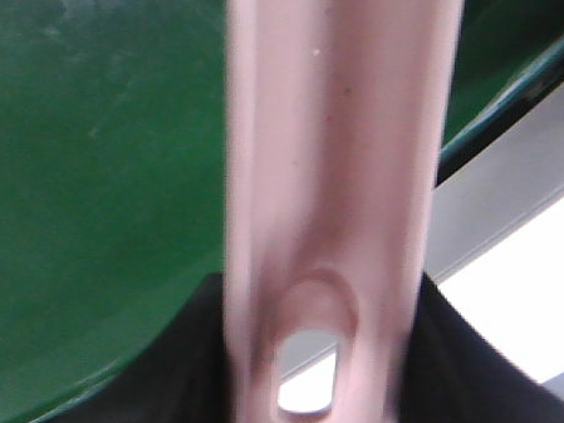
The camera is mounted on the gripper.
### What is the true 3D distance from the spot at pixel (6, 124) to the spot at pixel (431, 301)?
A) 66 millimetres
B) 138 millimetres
B

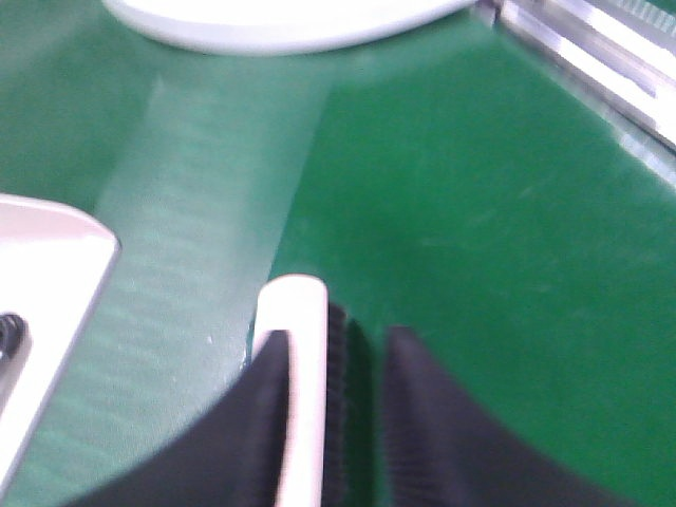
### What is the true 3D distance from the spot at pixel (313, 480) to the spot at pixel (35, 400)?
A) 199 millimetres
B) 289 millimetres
A

